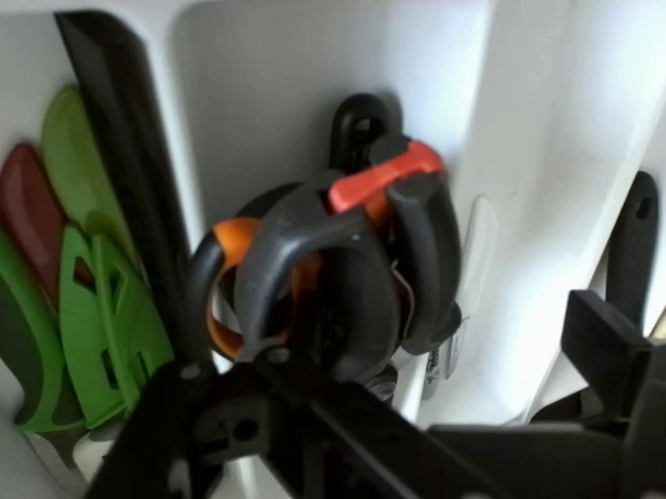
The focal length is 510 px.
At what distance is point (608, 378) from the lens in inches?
5.22

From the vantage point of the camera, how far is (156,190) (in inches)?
5.81

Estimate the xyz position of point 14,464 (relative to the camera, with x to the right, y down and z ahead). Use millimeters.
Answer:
(-132, 89, 214)

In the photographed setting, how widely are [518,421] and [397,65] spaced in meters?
0.248

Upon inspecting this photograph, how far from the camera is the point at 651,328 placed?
1.046 ft

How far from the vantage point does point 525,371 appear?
299mm

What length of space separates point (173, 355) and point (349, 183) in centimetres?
11.5

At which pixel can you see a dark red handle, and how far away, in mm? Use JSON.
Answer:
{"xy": [32, 207], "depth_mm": 154}

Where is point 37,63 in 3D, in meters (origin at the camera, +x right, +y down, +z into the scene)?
(-0.078, -0.049, 0.137)

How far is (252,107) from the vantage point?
0.157 meters

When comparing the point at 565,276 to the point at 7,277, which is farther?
the point at 565,276

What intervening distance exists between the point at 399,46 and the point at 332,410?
122 mm

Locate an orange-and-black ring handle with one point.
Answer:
(234, 240)

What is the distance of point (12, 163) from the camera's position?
14.6 cm

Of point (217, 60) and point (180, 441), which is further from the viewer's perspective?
point (217, 60)

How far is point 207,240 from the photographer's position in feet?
0.451

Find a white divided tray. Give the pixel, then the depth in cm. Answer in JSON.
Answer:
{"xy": [528, 104], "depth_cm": 22.8}

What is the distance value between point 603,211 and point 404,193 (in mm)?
149

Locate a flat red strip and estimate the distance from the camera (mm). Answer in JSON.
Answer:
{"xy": [385, 180], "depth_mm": 130}

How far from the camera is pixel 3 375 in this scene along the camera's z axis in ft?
0.634

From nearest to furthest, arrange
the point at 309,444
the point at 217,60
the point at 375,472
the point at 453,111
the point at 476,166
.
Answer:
the point at 375,472 < the point at 309,444 < the point at 217,60 < the point at 453,111 < the point at 476,166
